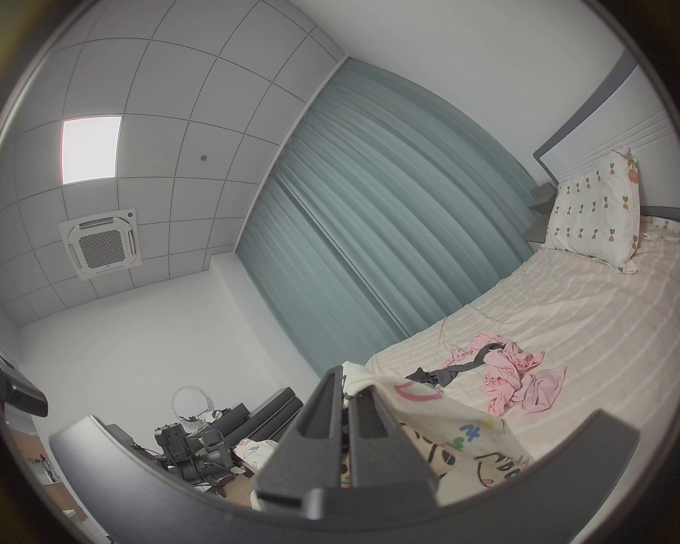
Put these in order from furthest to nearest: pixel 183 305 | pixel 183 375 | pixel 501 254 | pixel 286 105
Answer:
pixel 183 305
pixel 183 375
pixel 286 105
pixel 501 254

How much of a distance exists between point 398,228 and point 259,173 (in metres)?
1.89

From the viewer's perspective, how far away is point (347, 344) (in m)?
2.12

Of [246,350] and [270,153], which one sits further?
[246,350]

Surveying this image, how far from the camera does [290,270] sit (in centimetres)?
234.4

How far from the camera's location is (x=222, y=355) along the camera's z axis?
2.23m

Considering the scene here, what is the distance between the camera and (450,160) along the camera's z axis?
117.4cm

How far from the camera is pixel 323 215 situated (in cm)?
189.1

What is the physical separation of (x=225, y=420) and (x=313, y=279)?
1968mm

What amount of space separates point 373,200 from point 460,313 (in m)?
1.17

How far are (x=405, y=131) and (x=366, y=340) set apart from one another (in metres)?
2.10

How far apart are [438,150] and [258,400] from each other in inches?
138.42

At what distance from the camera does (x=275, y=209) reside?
2.27 meters

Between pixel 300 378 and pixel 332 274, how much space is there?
1.63m

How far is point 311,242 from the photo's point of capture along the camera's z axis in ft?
6.76

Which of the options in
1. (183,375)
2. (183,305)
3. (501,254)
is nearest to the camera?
(501,254)

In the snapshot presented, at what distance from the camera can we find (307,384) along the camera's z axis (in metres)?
2.39

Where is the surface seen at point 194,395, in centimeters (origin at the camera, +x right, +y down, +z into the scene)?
(-183.6, 156.3, 166.5)

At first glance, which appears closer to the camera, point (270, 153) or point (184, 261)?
point (270, 153)

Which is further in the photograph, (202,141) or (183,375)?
(183,375)

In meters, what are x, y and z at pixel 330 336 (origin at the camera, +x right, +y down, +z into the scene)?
(-0.109, 0.813, 2.239)

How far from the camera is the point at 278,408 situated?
197.2 cm

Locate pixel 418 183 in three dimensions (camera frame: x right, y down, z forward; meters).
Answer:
(0.651, -0.732, 1.348)
